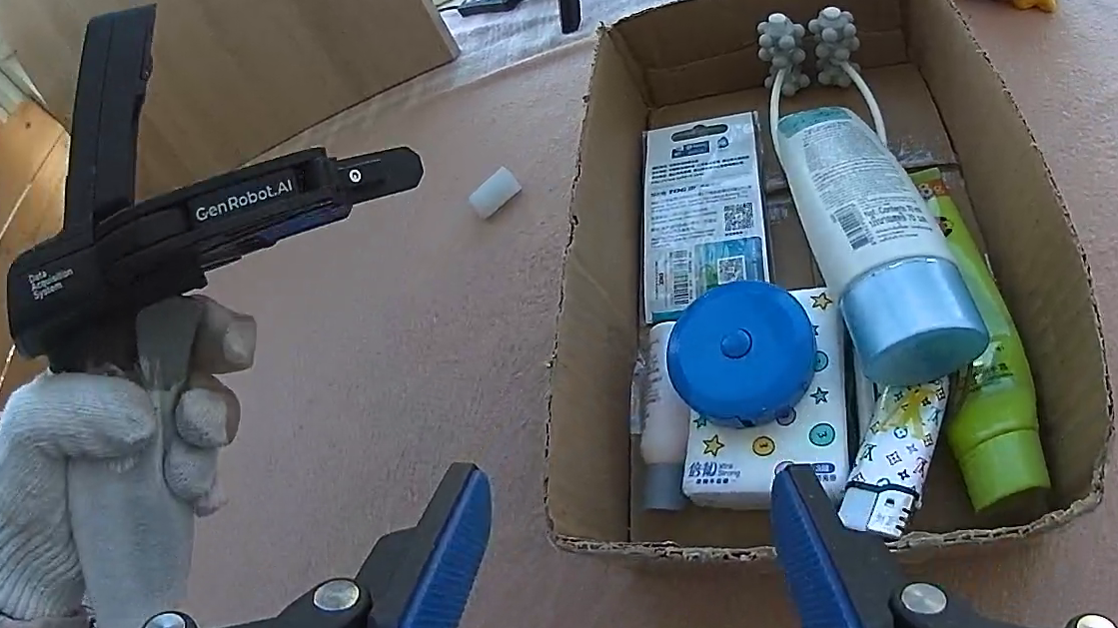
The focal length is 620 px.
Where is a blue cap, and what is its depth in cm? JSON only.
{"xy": [743, 342], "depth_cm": 19.6}
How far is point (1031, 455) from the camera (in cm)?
15.6
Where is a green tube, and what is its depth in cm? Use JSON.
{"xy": [993, 428], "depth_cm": 16.6}
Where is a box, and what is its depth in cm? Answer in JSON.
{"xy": [671, 64], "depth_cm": 31.4}
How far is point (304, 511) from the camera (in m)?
0.29
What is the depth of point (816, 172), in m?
0.22
